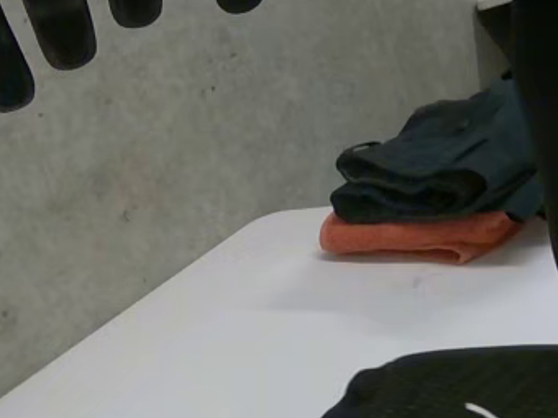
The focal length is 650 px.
> How far into the scene is the surface at [314, 110], counting from the camera? Answer in cm.
115.1 cm.
> what is distance of the surface at [127, 402] to the camera
Answer in cm.
56.6 cm.
> Tell me which of the surface at [315, 404] and the surface at [186, 166] sits nearer to the lens.
The surface at [315, 404].
> From where this photo was taken, how far away is the surface at [302, 390]? Answer in cm.
49.1 cm.
